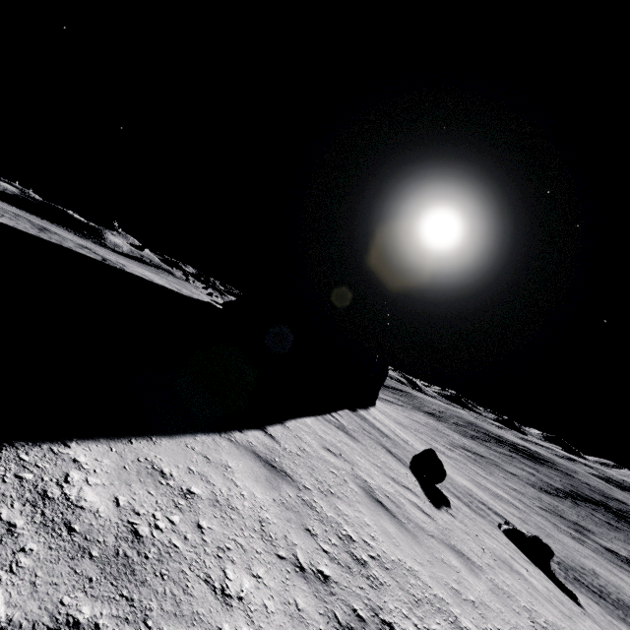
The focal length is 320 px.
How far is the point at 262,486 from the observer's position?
134 inches

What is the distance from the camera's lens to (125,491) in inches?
84.2

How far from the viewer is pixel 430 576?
4.04m

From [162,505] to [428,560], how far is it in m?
4.10

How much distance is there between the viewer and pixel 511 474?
36156 mm

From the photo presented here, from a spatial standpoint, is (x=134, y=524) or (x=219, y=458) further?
(x=219, y=458)

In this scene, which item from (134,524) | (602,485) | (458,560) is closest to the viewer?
(134,524)

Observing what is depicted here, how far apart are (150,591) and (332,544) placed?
6.97 ft

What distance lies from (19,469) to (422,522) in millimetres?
6365

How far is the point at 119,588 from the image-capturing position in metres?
1.57

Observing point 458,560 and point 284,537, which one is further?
point 458,560

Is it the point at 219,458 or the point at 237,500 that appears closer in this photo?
the point at 237,500

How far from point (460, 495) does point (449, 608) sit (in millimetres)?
12016

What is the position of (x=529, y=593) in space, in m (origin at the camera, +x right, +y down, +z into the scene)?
(4.13, 5.36, 6.07)

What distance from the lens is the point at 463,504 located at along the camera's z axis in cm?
1166

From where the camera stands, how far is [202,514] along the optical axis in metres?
2.42

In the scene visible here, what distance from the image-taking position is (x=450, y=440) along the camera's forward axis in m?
40.0

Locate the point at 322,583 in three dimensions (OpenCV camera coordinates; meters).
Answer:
(0.06, 2.22, 2.60)

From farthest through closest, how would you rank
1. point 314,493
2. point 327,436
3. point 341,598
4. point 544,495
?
point 544,495 > point 327,436 > point 314,493 > point 341,598

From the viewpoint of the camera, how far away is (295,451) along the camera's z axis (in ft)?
16.9

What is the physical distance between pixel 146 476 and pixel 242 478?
1.14m

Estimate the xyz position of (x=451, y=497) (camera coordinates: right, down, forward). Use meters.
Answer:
(4.80, 6.43, 11.09)

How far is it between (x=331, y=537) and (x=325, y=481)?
1.39m
